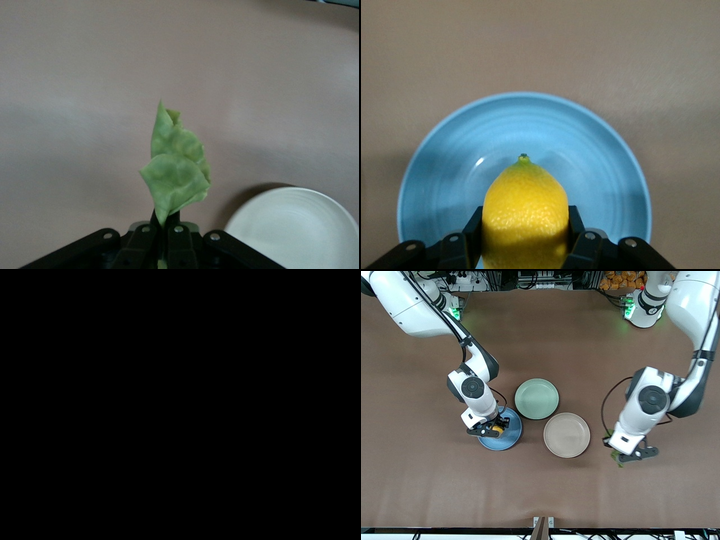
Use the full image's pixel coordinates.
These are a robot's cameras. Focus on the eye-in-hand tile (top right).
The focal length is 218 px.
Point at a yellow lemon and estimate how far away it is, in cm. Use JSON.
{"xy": [525, 202], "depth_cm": 12.7}
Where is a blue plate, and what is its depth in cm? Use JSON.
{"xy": [591, 157], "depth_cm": 17.7}
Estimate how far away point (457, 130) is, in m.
0.170
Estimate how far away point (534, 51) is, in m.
0.189
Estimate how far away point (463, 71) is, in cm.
19.1
